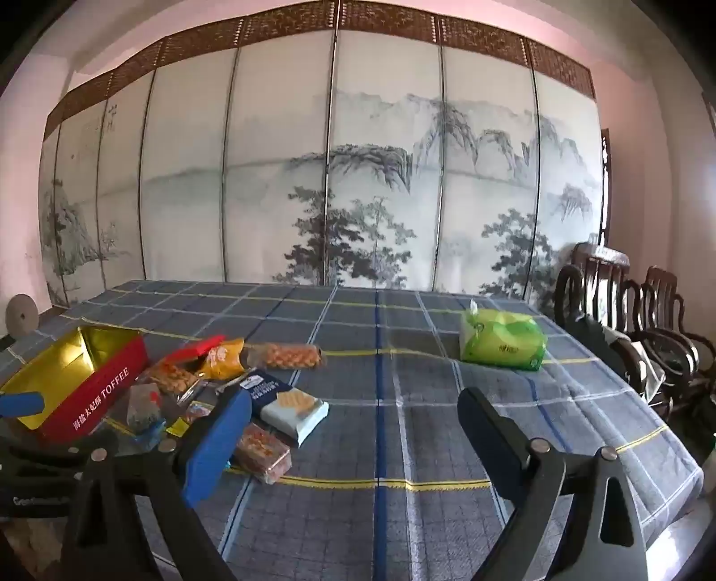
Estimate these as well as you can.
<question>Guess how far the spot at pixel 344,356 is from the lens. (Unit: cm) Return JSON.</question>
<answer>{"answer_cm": 38.5}</answer>
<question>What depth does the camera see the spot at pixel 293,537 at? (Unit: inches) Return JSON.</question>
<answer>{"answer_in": 5.4}</answer>
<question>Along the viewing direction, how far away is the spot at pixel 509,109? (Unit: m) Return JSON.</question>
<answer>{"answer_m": 0.875}</answer>
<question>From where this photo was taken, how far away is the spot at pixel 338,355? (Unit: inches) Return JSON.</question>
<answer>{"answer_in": 15.2}</answer>
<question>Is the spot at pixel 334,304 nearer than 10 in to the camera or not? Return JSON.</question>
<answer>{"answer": false}</answer>
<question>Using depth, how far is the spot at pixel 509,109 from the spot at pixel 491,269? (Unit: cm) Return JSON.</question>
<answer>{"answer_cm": 81.2}</answer>
